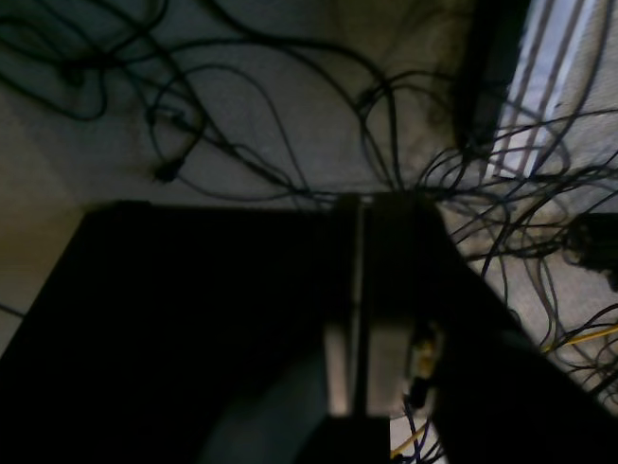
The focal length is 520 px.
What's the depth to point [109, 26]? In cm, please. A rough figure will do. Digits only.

67

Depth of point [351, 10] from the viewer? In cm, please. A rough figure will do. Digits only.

60

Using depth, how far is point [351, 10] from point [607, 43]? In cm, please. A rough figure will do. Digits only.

31

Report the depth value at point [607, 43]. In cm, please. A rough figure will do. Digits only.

60

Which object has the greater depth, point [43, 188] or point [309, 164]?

point [43, 188]

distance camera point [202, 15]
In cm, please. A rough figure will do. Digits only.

64

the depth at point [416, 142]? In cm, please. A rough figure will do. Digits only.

69

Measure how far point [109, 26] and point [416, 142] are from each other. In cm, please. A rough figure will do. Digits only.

40

